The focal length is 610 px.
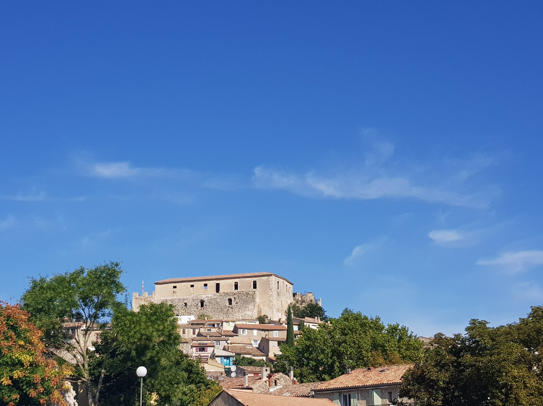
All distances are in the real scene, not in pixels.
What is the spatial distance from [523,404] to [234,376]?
4977cm

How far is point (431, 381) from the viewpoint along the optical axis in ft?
99.3

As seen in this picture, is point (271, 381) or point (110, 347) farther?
point (271, 381)

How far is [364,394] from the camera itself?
39.5 m

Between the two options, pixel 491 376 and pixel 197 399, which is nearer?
pixel 491 376

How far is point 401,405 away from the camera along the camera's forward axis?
32656 millimetres

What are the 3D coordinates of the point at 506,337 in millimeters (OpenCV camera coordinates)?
(10883, 6250, 28469)

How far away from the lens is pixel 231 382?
57656 millimetres

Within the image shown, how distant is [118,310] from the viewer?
1686 inches

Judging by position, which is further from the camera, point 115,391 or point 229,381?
point 229,381

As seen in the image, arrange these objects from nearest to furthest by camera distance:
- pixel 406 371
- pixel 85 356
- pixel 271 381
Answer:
pixel 406 371 < pixel 85 356 < pixel 271 381

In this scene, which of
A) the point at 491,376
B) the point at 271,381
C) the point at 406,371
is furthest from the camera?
the point at 271,381

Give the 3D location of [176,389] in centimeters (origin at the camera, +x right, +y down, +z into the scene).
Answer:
(-663, 1296, 4278)

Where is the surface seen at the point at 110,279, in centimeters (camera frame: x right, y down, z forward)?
(-1139, 542, 4347)

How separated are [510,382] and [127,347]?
26.6m

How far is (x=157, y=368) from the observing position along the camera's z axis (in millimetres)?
41812

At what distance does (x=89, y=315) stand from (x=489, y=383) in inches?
1081

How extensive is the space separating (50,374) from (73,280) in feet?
22.0

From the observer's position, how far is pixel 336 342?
206 feet

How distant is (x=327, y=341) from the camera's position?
64.1 metres

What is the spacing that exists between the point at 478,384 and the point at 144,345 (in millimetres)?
22439

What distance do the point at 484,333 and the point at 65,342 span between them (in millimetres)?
28852

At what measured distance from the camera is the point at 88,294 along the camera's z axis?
41.9m
